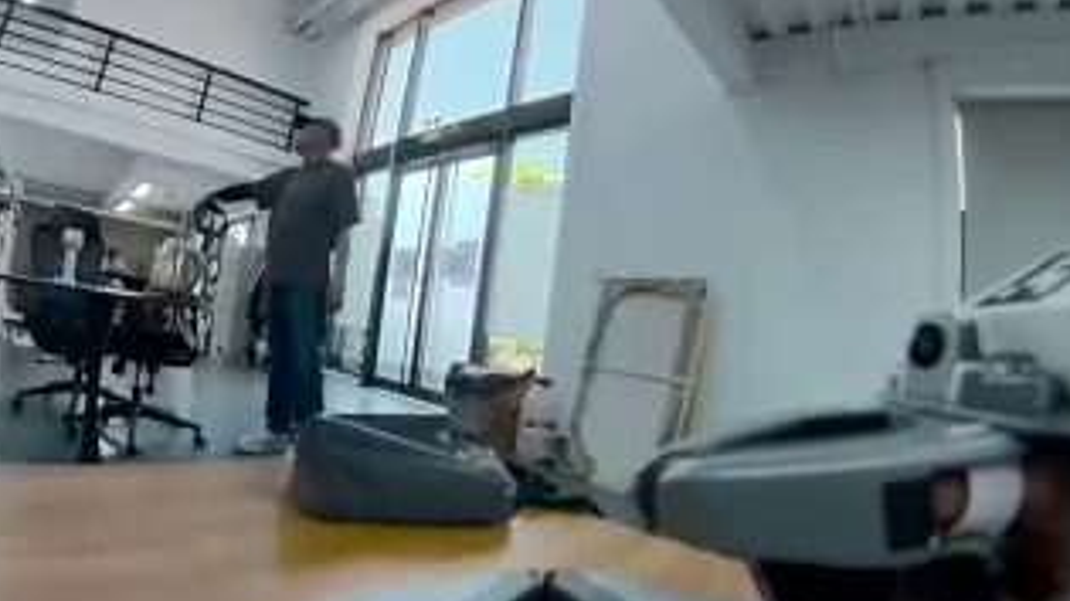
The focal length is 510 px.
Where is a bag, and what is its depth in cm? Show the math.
Location: (399, 473)
Endpoints: (290, 470), (504, 470)
Size in pixels = 504 - 290 = 214 px
Actual size: about 29.7 cm
Distance = focal length * actual size / size in pixels = 510 * 29.7 / 214 = 70.8 cm
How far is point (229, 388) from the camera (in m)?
3.723
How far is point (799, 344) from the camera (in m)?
2.446
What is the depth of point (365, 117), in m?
5.482
